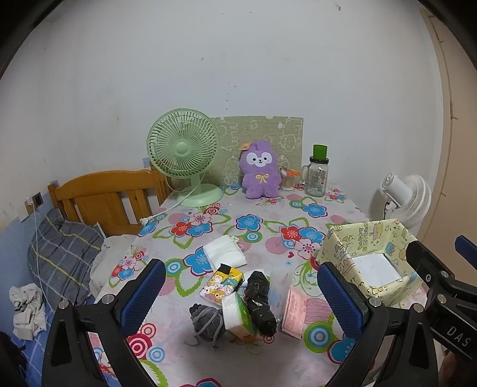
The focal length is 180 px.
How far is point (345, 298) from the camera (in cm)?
6.9
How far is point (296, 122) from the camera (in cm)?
64.8
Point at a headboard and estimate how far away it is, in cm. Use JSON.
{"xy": [95, 192], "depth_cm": 72.9}
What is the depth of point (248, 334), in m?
0.204
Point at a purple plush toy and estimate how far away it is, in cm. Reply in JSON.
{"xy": [259, 161], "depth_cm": 62.8}
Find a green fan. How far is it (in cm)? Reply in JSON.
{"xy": [182, 140], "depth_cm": 46.4}
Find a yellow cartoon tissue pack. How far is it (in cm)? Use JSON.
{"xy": [226, 280], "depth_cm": 29.6}
